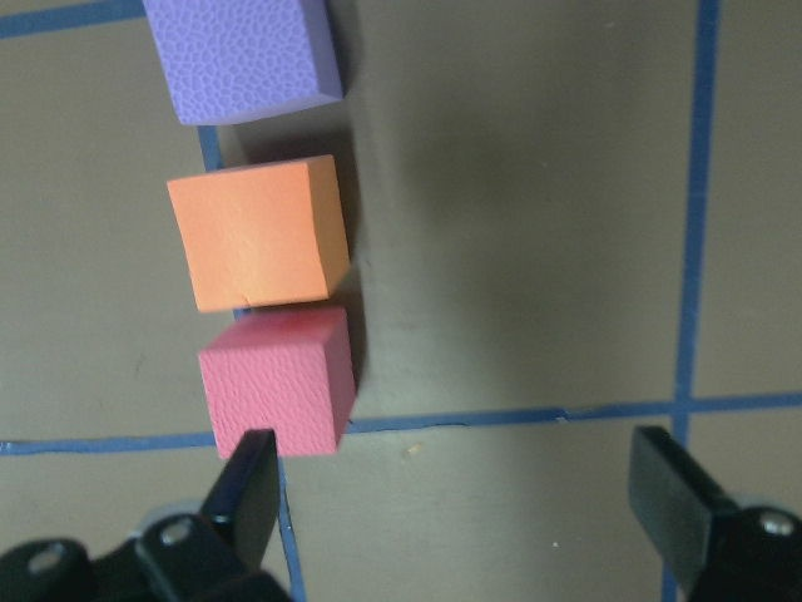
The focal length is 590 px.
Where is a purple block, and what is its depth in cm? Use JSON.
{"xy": [241, 59], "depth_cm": 22.4}
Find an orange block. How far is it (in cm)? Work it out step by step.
Pixel: (263, 231)
Edges: (250, 167), (269, 303)
Size in the image = sqrt((269 - 250)^2 + (303 - 167)^2) = 137 px
True size: about 6.0 cm
Depth = focal length * true size / size in the image = 590 * 6.0 / 137 = 25.8 cm
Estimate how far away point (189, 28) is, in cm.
22.1
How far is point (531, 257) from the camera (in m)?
0.306
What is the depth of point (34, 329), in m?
0.340
